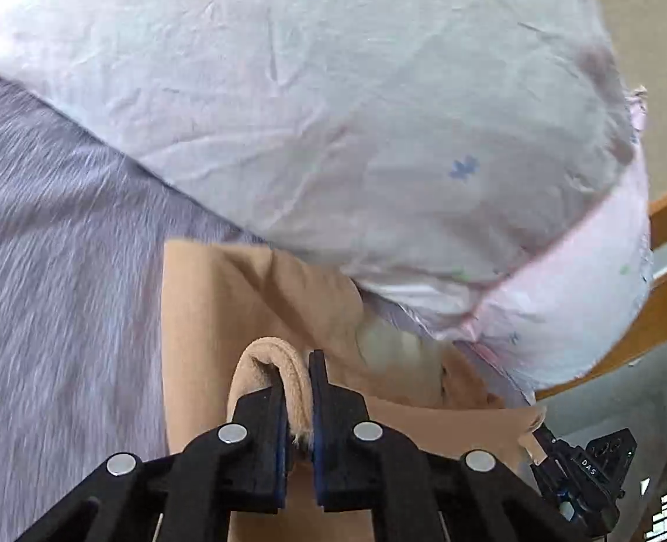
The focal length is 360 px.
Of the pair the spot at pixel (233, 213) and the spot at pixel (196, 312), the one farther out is the spot at pixel (233, 213).
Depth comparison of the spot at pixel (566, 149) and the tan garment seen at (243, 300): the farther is the spot at pixel (566, 149).
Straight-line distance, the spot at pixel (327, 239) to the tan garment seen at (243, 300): eight centimetres.
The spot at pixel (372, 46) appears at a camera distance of fourteen centimetres.
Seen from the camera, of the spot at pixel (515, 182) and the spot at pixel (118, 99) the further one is the spot at pixel (515, 182).
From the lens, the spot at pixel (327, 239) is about twenty-two centimetres away.
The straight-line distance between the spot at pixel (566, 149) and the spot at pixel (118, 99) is twenty-eight centimetres.
